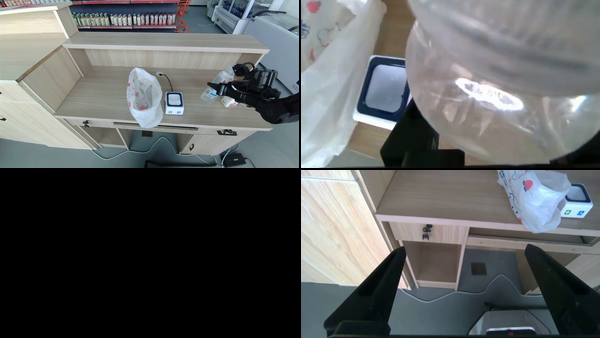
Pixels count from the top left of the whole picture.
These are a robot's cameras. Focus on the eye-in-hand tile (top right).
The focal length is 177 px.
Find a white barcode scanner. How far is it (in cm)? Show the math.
Position in the image: (384, 93)
Edge pixels: (376, 126), (396, 57)
Apparent span = sqrt((396 - 376)^2 + (126 - 57)^2) = 72 px
Actual span: about 10.9 cm
Distance from the camera = focal length * actual span / apparent span = 177 * 10.9 / 72 = 26.8 cm
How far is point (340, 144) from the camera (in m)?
0.281
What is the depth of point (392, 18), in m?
0.408
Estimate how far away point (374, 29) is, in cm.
35.0
